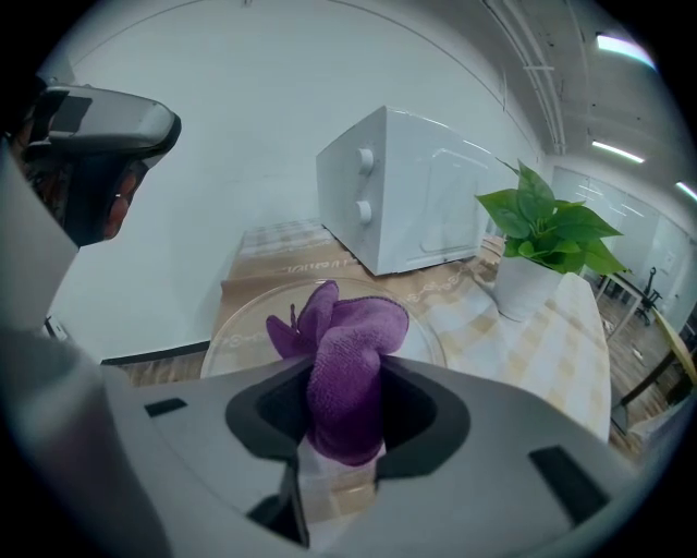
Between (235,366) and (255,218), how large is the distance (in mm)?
785

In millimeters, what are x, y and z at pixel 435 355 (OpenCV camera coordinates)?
(90, 82, 150)

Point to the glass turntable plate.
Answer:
(247, 335)

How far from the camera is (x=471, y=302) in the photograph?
21.7 cm

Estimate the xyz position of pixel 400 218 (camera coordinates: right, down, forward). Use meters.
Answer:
(0.074, -0.083, 0.221)

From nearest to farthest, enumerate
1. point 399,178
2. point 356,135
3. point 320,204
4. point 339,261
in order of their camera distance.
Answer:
point 399,178 → point 356,135 → point 339,261 → point 320,204

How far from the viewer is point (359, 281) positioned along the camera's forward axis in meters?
0.28

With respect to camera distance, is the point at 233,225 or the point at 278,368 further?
the point at 233,225

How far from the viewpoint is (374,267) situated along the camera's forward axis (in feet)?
0.86

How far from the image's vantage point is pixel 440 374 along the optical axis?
0.225ft

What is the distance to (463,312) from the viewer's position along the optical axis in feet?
0.69

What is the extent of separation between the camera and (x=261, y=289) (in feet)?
0.81

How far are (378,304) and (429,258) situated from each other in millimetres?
224

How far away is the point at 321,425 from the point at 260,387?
0.05 m

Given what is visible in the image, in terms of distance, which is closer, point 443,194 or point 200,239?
point 443,194

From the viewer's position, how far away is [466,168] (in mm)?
212

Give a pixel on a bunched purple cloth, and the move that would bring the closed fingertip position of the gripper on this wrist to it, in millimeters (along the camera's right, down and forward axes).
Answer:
[350, 370], offset (8, -4, -26)

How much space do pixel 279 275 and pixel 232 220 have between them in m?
0.67

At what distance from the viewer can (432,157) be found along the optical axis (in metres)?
0.19
